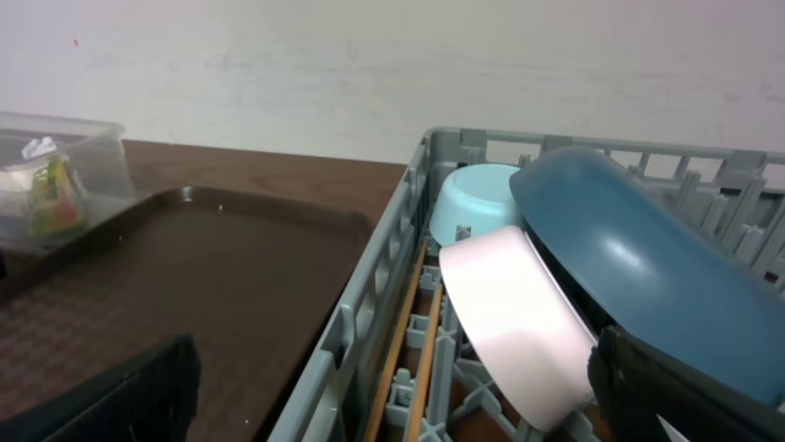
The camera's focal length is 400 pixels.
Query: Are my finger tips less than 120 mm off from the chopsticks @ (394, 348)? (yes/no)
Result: no
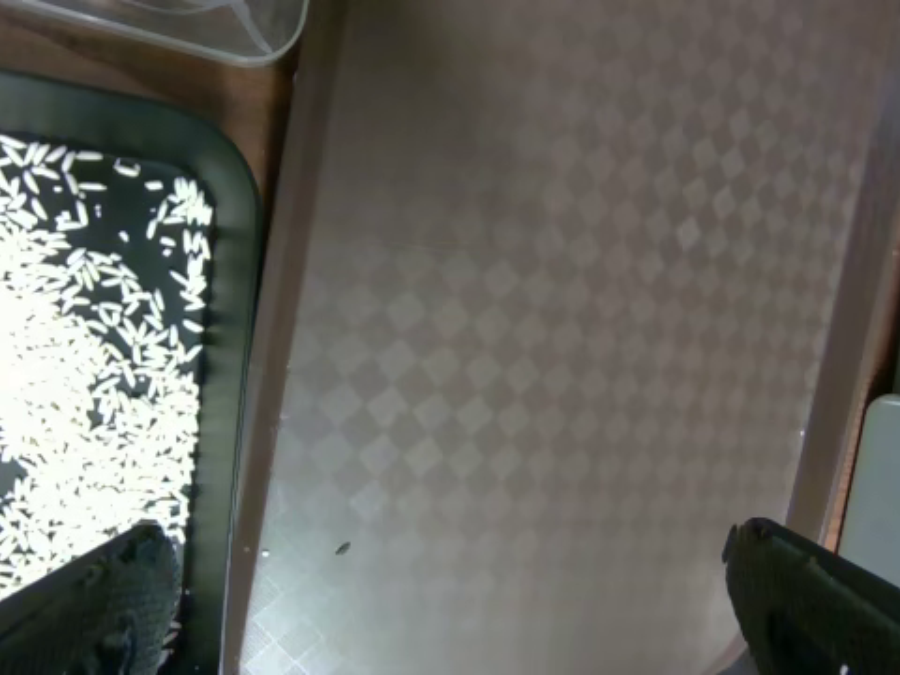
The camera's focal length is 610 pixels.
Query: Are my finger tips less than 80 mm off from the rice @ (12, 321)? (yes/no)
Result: no
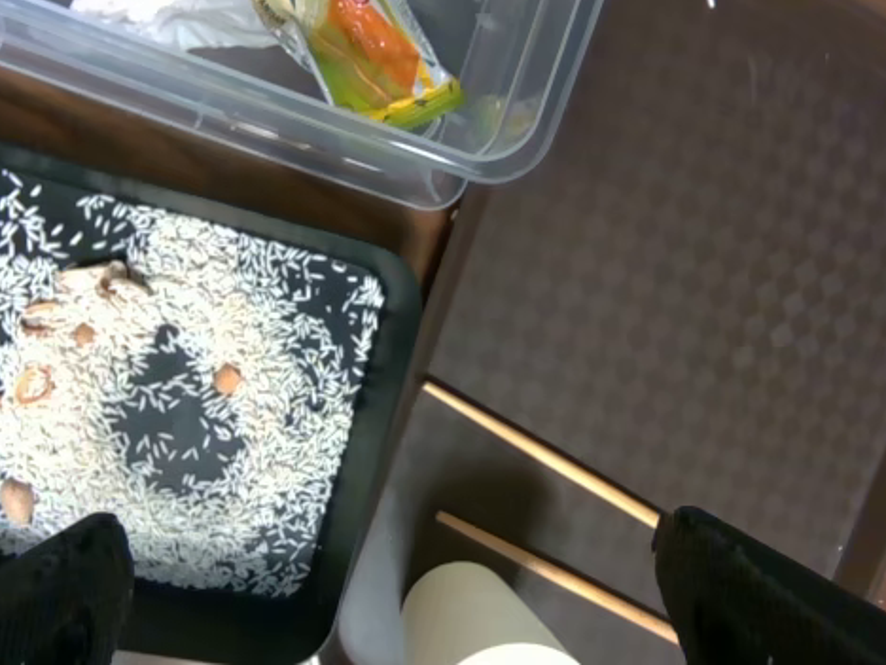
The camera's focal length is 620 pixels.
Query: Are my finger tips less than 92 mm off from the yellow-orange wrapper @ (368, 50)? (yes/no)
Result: no
